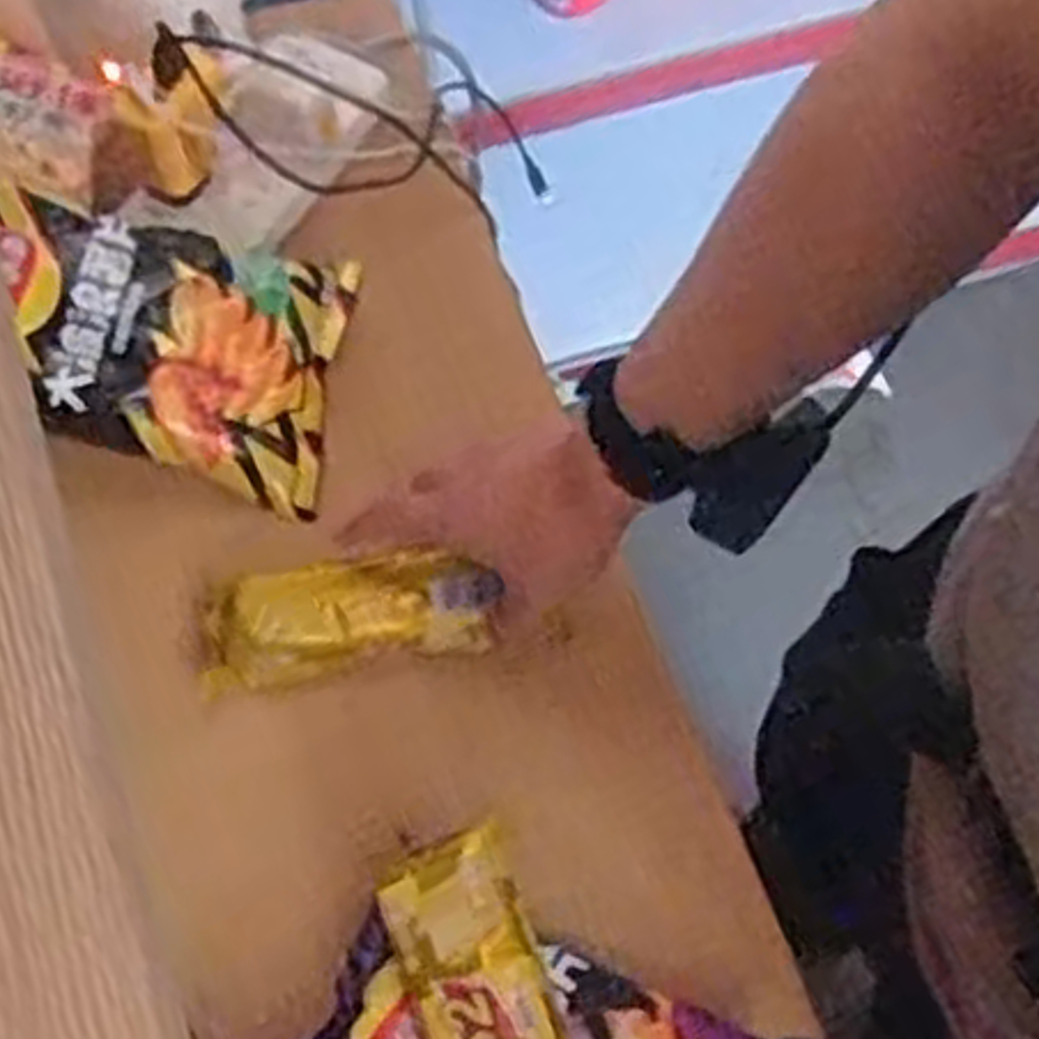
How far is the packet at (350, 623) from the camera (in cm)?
70.0
